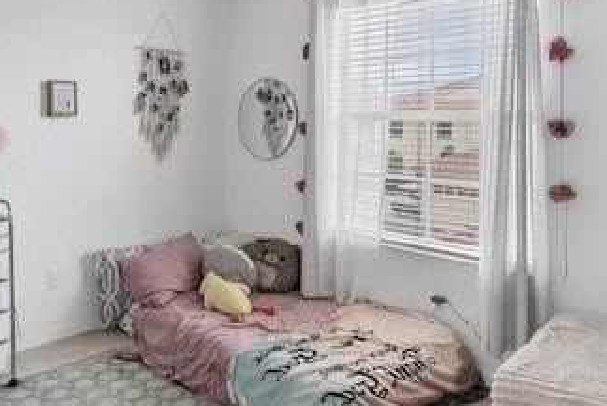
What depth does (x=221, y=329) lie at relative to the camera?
2906 millimetres

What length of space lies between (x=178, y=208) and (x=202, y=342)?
4.53 feet

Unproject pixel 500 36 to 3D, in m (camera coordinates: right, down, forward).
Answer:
(0.97, -0.83, 2.62)

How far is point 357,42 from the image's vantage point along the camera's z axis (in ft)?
10.8

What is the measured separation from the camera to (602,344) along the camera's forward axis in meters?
2.21

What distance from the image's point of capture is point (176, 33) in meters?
3.77

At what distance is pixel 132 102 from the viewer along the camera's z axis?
359cm

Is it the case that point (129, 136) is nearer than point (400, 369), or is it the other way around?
point (400, 369)

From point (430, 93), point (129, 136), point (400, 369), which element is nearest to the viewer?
point (400, 369)

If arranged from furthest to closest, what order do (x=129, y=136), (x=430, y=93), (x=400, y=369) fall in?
(x=129, y=136) → (x=430, y=93) → (x=400, y=369)

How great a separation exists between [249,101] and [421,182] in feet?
5.00

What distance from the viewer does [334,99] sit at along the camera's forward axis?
11.1ft

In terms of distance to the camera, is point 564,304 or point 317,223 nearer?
point 564,304

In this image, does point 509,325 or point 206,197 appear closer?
point 509,325

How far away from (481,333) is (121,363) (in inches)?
78.0

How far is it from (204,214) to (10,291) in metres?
1.64

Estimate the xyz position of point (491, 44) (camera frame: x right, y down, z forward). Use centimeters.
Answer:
(94, -80, 265)

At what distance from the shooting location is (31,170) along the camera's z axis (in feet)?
10.2

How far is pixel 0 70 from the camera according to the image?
2913 mm

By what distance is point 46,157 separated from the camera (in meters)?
3.18

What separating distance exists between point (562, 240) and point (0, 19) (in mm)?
3202

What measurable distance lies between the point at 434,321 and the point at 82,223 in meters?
2.23

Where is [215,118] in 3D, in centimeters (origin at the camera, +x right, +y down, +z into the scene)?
(-70, -68, 413)
